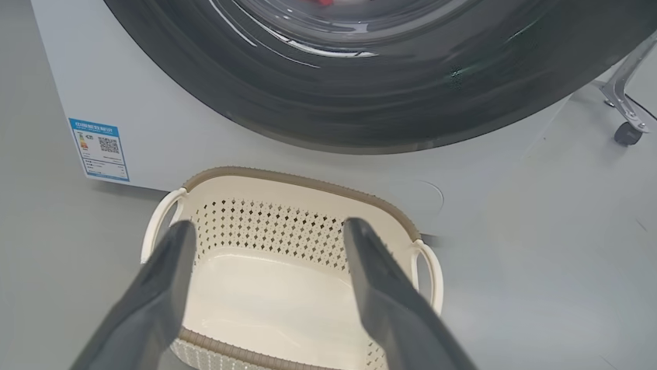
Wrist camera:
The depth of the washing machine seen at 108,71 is 15.1 inches.
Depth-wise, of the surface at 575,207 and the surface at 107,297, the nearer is the surface at 107,297.
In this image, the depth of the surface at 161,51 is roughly 13.3 inches.
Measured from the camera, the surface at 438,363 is 2.6 inches away.
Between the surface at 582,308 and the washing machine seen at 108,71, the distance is 29.0 inches.
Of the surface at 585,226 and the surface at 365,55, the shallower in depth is the surface at 365,55.
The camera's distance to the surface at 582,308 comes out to 24.7 inches.
